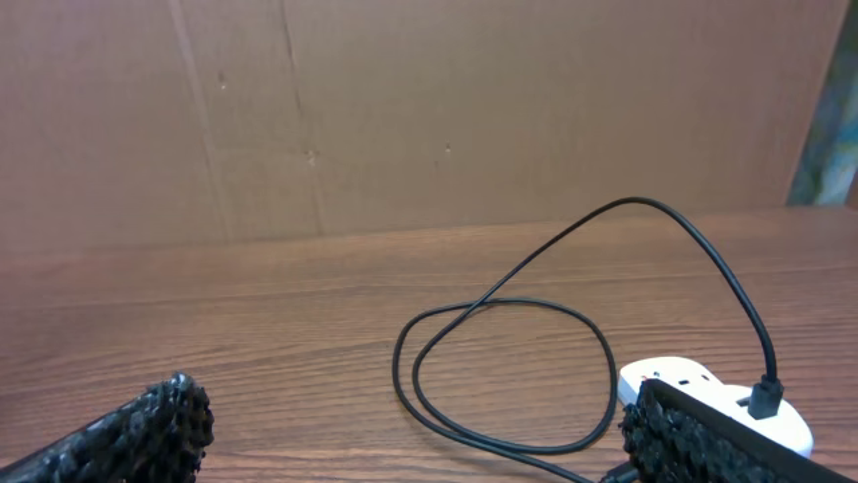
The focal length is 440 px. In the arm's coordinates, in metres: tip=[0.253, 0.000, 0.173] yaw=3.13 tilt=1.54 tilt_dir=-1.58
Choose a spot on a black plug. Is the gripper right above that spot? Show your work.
Black plug: pixel (767, 395)
Going straight down, the gripper lands: below the image
Offset right in the image ≈ 0.175 m
Offset up in the image ≈ 0.103 m
Image right, in the arm's axes = (cos(yaw), sin(yaw)) = (cos(3.13), sin(3.13)) = (-1.000, 0.012)
Image up, in the arm's axes = (-sin(yaw), cos(yaw)) = (-0.012, -1.000)
Move = offset right × image right + offset up × image up = 0.175 × (-1.000, 0.012) + 0.103 × (-0.012, -1.000) = (-0.176, -0.101) m
Goal = tip + move = (0.253, 0.000) + (-0.176, -0.101) = (0.077, -0.101) m
Length of the move = √((-0.176)² + (-0.101)²) = 0.203 m
Lined up (within 0.02 m)? 0.203 ≥ 0.02, so no
